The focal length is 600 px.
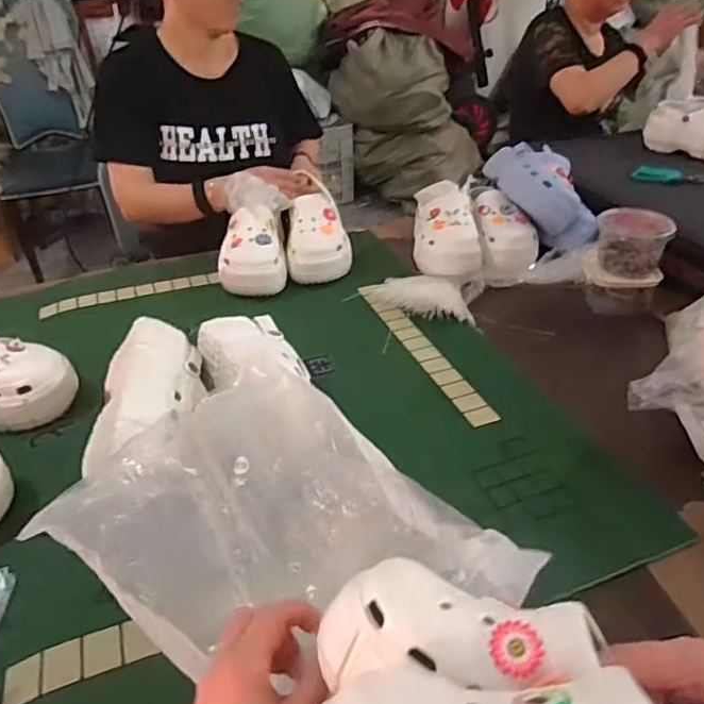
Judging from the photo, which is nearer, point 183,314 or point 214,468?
point 214,468

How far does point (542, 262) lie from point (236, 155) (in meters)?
0.712

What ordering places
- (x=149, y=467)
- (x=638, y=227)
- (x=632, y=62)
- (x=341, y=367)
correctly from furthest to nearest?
(x=632, y=62) → (x=638, y=227) → (x=341, y=367) → (x=149, y=467)

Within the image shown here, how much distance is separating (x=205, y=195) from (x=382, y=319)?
459 mm

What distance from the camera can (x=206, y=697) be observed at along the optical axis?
1.170ft

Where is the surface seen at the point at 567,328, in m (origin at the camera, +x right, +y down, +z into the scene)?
(0.377, -0.042, 1.038)

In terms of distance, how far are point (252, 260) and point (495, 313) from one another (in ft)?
1.466

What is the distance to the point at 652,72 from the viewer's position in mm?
1549

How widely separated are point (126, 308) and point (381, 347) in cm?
45.0

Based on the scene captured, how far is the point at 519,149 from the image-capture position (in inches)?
46.64

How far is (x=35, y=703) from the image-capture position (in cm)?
49.4

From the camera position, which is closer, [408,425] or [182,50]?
[408,425]

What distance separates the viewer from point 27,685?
19.87 inches

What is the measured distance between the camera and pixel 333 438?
1.848ft

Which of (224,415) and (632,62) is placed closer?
(224,415)

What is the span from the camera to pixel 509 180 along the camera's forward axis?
1153 millimetres

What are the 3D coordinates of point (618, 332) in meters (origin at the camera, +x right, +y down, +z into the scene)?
(0.450, -0.034, 1.001)

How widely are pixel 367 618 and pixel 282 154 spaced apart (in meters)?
1.224

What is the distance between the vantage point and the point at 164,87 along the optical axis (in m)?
1.340

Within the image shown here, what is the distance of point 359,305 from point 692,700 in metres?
0.813

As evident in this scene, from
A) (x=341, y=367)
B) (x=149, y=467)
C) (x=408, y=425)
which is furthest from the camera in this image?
(x=341, y=367)

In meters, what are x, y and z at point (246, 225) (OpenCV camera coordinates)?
(-0.189, -0.228, 1.092)

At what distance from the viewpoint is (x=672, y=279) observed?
1.071 m
